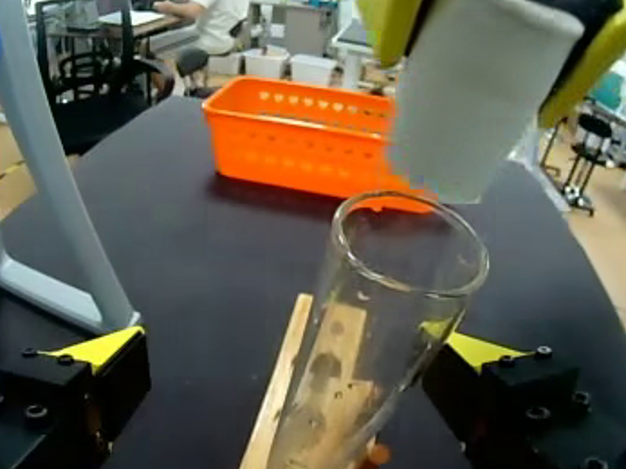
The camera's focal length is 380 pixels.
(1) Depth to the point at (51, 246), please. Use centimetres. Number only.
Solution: 30.5
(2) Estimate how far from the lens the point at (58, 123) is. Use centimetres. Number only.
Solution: 118.5
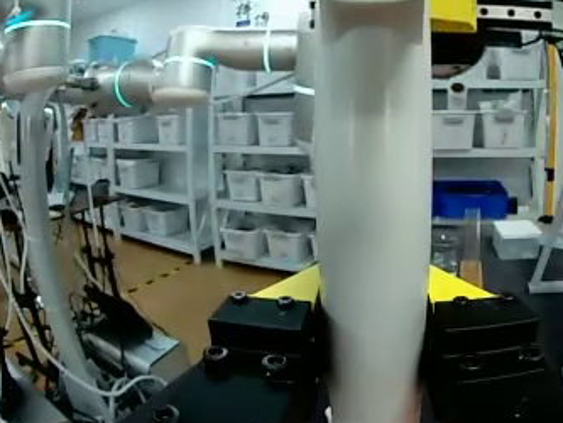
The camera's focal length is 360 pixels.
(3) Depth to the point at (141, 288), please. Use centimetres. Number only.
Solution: 246.4
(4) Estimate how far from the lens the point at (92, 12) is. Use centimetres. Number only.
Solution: 384.7
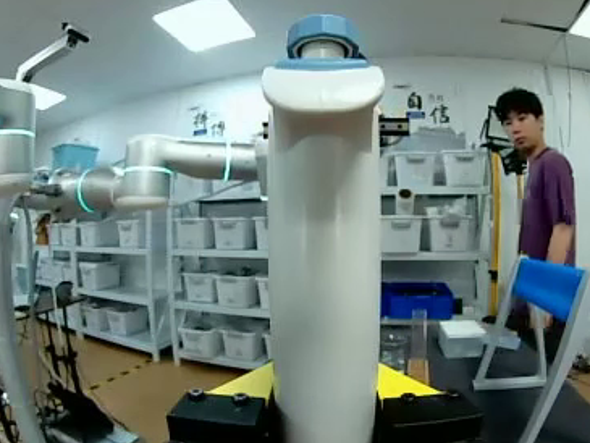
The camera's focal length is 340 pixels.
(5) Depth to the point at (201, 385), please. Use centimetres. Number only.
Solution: 220.5
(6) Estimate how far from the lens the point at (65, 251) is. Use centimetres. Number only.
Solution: 340.1
